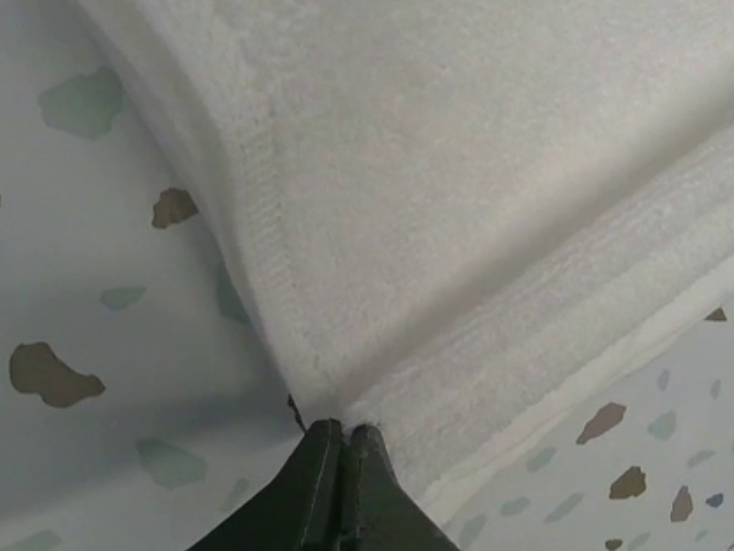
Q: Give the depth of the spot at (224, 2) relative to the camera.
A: The spot at (224, 2) sits about 131 millimetres away.
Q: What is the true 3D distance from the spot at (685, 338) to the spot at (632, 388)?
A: 25 millimetres
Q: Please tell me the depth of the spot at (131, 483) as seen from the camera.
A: The camera is 157 millimetres from the spot at (131, 483).
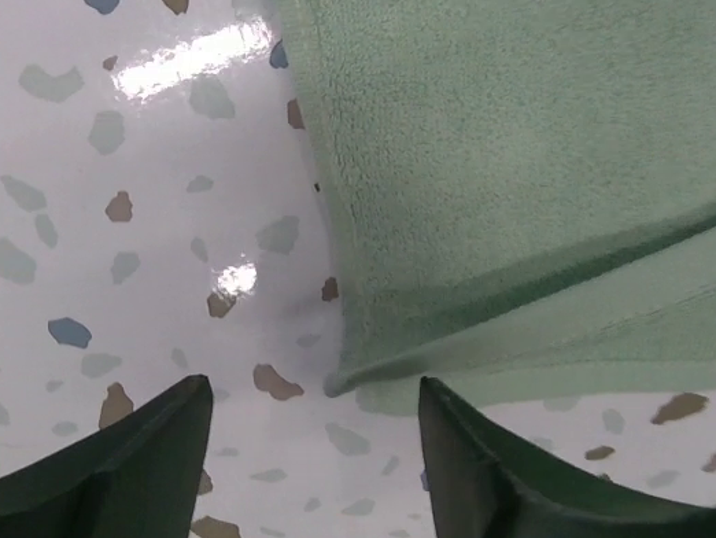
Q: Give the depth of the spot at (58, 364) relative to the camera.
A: The spot at (58, 364) sits about 193 millimetres away.
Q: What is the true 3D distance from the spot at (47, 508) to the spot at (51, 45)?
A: 142 millimetres
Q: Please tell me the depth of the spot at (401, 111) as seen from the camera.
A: The camera is 158 millimetres from the spot at (401, 111).
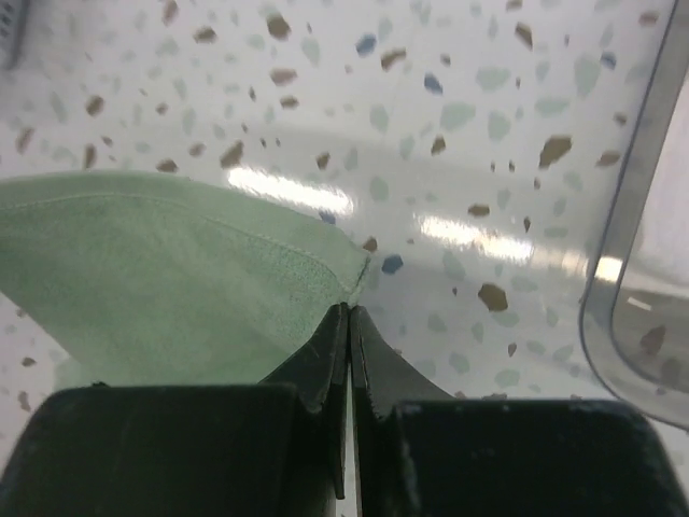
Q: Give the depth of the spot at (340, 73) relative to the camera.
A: The spot at (340, 73) sits about 305 millimetres away.
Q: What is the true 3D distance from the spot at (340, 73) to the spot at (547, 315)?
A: 220 millimetres
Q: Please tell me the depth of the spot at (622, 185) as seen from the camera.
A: The camera is 218 millimetres from the spot at (622, 185).
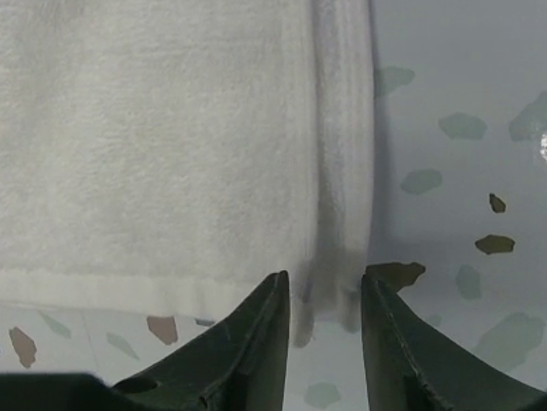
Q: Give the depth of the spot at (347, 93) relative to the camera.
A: The spot at (347, 93) sits about 141 millimetres away.
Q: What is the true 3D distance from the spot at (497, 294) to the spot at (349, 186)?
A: 53 millimetres
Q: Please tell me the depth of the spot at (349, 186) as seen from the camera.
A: The camera is 151 millimetres from the spot at (349, 186).
